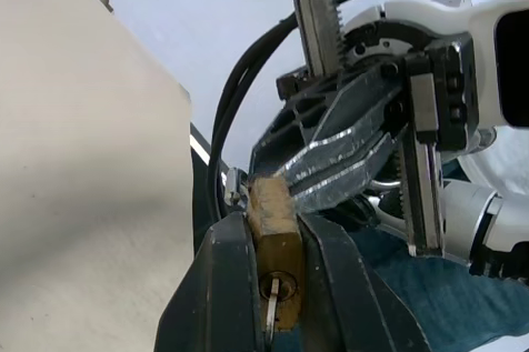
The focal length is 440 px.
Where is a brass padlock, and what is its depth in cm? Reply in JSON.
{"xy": [275, 253], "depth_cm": 8.5}
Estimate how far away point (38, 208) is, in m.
0.263
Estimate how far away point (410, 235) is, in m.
0.162
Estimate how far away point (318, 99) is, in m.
0.133
